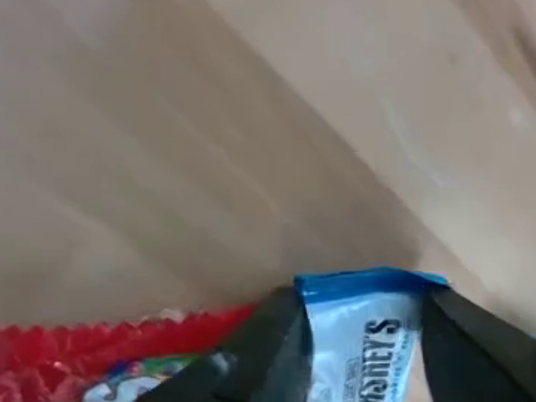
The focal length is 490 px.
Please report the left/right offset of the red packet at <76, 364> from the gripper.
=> Best guess: 5 centimeters to the left.
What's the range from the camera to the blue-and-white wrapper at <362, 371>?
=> 10 centimeters, roughly.
